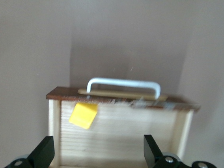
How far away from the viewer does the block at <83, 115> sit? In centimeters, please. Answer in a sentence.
The estimated depth of the block at <83, 115> from the camera is 33.9 centimeters.
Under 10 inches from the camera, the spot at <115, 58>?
Nope
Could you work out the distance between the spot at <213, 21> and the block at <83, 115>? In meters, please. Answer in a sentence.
A straight line from the spot at <213, 21> to the block at <83, 115> would be 0.440 meters long.
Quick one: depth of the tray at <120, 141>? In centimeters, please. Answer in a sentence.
Along the camera's viewing axis, the tray at <120, 141> is 42.8 centimeters out.
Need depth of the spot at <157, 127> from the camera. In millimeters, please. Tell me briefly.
The spot at <157, 127> sits 420 millimeters from the camera.
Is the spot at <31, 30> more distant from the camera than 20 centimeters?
Yep
